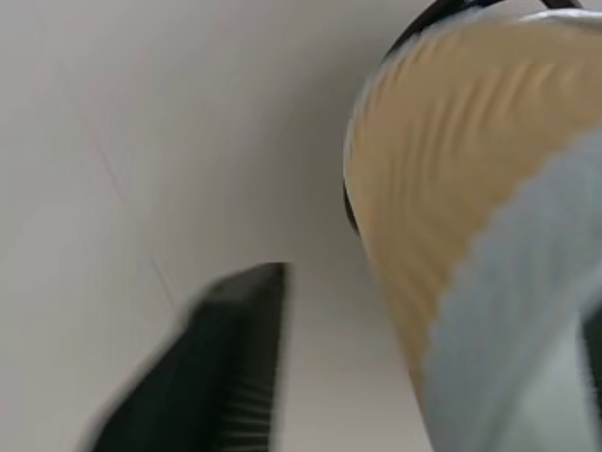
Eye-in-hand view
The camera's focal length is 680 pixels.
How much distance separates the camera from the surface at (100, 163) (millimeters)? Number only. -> 367
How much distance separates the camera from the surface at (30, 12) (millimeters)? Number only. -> 384
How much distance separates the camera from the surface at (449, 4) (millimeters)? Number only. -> 167
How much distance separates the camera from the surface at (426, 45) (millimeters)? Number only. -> 149
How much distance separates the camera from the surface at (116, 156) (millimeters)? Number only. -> 362
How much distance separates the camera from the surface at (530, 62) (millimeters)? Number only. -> 111
